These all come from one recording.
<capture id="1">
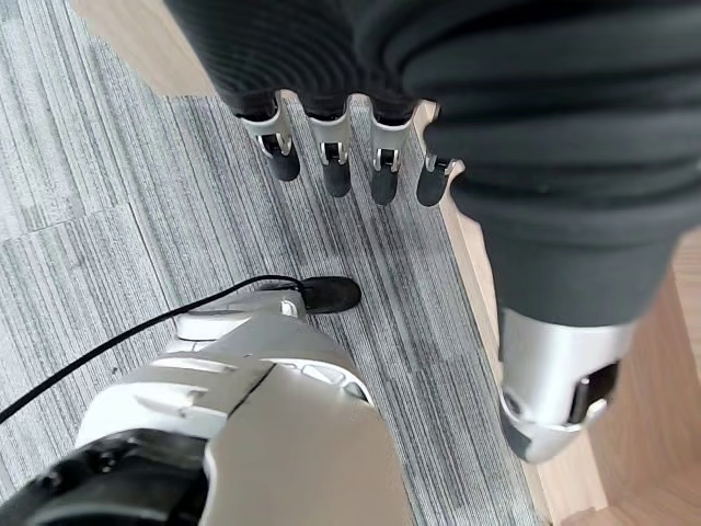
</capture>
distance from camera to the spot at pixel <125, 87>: 58.7 centimetres.
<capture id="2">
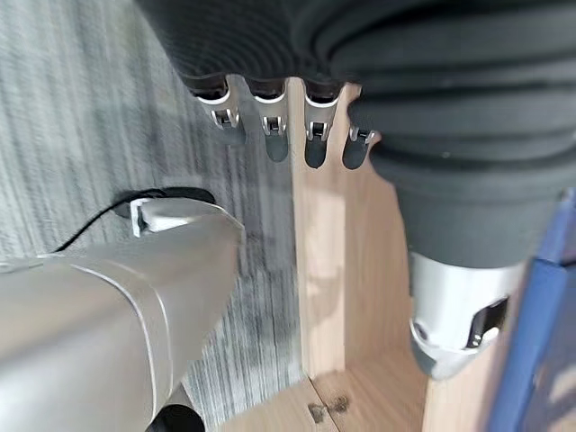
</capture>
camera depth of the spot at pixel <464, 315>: 6.1 centimetres.
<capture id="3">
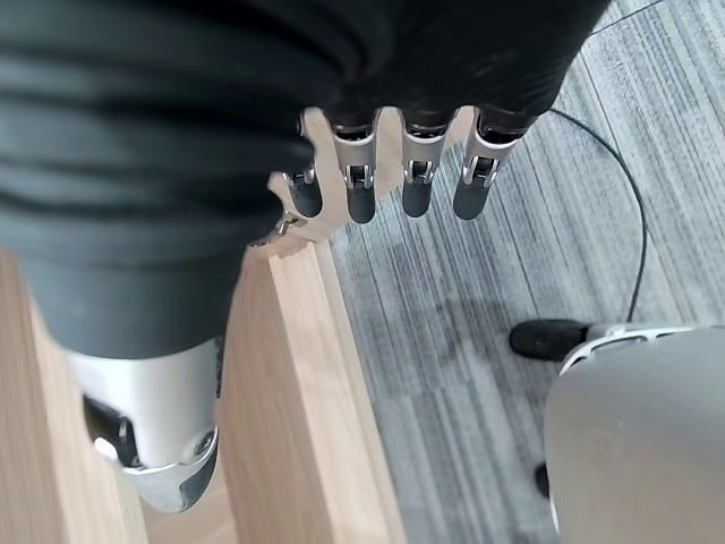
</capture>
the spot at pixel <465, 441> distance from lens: 62.8 centimetres.
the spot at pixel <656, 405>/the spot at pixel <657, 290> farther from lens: The spot at pixel <657, 290>.
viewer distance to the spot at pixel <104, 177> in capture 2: 53.6 centimetres.
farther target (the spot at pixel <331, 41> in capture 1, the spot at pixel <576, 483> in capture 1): The spot at pixel <576, 483> in capture 1.
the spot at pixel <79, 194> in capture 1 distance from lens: 58.3 centimetres.
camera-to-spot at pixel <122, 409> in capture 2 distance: 13.7 centimetres.
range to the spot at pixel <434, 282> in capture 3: 65.4 centimetres.
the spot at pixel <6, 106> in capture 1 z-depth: 57.0 centimetres.
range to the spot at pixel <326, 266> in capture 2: 69.7 centimetres.
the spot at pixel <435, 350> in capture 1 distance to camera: 64.3 centimetres.
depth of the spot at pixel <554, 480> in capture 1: 58.7 centimetres.
